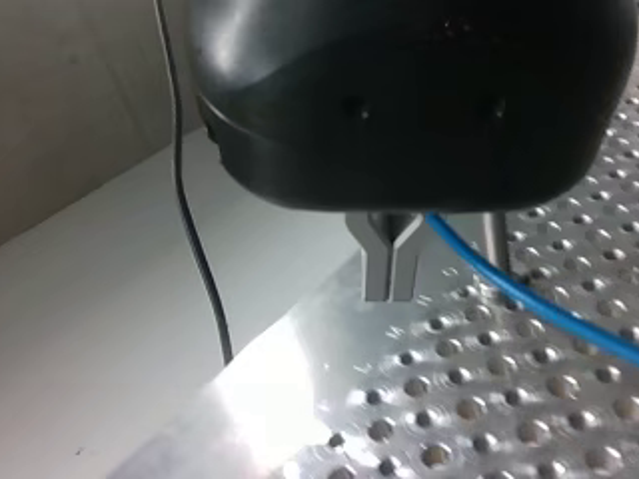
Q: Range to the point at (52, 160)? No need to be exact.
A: Looks like 90 in.
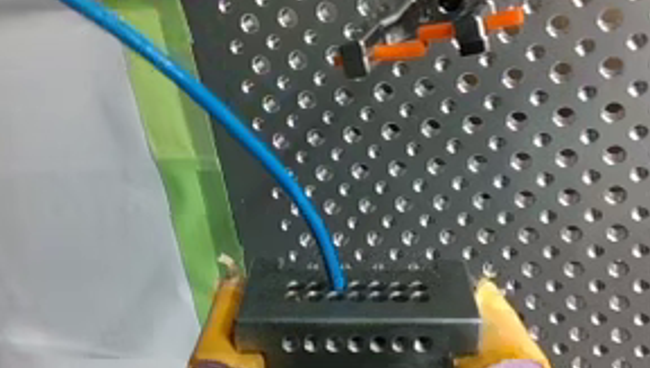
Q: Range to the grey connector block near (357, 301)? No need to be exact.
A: Looks like 4 in.
